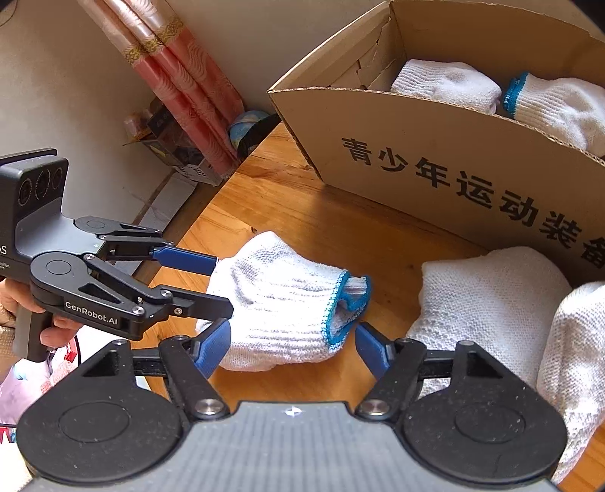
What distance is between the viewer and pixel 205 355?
0.099 meters

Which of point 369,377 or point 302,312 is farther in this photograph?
point 369,377

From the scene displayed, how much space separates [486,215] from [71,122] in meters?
1.492

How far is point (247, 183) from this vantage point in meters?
0.319

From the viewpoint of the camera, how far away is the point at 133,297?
0.147m

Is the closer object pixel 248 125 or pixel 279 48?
pixel 279 48

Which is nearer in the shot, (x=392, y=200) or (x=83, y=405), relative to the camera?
(x=83, y=405)

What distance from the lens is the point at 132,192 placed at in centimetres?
128.3

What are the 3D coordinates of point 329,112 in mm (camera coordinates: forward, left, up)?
(162, -22, 94)

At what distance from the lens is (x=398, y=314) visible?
0.582ft

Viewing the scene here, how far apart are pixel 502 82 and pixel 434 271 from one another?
0.851 ft

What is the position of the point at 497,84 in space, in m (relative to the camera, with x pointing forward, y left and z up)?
(0.204, -0.226, 0.195)

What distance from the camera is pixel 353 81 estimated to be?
0.750ft

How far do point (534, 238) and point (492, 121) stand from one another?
7.6 cm

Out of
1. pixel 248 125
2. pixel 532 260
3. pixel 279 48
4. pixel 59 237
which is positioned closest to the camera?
pixel 532 260

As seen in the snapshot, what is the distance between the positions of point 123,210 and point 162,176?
0.951 feet

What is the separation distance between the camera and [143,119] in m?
1.085

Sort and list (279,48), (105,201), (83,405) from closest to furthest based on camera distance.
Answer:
(83,405), (279,48), (105,201)

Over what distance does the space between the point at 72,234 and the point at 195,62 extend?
96.7 cm

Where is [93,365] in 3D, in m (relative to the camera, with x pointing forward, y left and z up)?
(0.064, 0.060, -0.032)

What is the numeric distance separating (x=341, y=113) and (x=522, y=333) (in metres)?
0.160

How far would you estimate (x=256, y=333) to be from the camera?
0.150 meters

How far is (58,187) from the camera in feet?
0.525
